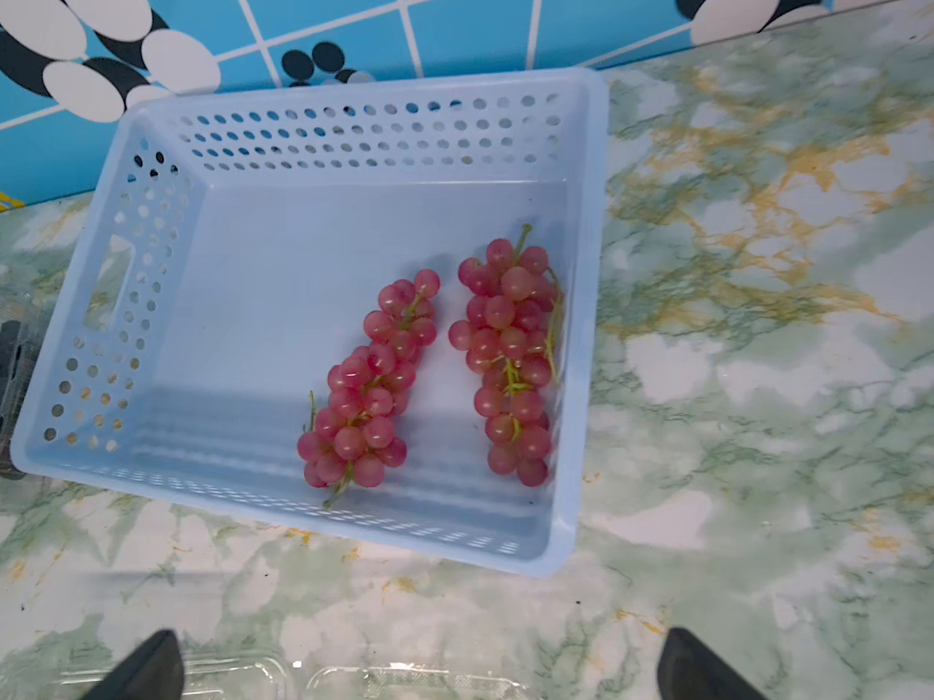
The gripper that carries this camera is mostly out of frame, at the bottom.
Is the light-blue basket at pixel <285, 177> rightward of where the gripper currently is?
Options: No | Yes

No

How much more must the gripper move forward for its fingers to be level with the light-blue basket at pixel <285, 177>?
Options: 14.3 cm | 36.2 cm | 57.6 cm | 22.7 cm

36.2 cm

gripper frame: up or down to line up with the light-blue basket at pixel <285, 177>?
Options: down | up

up

